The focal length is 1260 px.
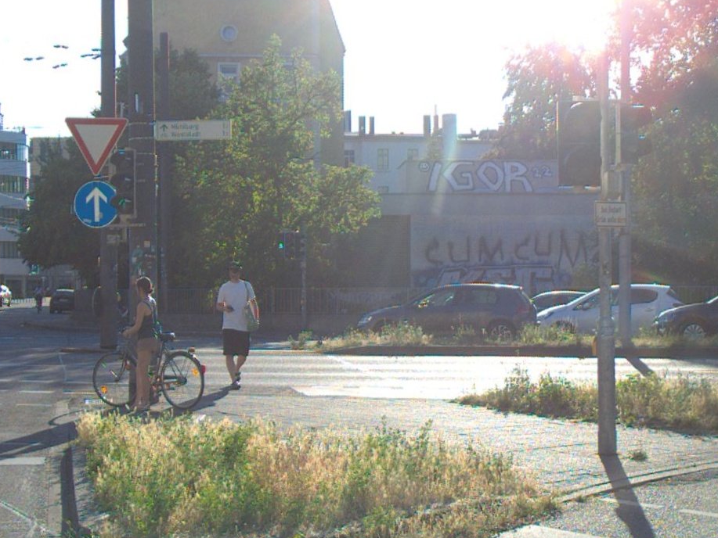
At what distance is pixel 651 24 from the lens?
6559 cm

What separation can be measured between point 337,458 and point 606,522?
2510mm

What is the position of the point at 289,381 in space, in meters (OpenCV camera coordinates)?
(-1.10, 1.71, 19.97)

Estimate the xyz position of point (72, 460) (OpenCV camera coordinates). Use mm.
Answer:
(-2619, 1672, 11545)

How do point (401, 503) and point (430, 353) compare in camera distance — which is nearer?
point (401, 503)

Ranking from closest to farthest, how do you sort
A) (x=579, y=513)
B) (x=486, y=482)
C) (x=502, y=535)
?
(x=502, y=535)
(x=579, y=513)
(x=486, y=482)

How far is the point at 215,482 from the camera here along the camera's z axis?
8153 mm

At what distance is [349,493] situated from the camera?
27.2ft

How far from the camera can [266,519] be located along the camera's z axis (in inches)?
300

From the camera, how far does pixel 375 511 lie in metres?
8.02

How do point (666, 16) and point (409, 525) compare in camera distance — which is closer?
point (409, 525)

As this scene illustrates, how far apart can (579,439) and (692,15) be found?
188 feet

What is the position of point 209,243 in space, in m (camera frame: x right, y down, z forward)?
(-5.08, -0.81, 42.89)

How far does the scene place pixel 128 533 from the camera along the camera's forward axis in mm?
7265

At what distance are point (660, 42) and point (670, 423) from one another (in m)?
54.7

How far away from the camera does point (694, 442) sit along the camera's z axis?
12.2m

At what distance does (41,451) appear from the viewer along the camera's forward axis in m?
12.1

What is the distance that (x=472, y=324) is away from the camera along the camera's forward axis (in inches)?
1123

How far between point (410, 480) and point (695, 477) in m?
2.80

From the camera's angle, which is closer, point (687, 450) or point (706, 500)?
point (706, 500)

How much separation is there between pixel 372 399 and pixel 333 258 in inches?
1375

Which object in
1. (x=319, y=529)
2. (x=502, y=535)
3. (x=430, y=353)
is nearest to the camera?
(x=319, y=529)

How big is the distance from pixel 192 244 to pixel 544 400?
31.0m
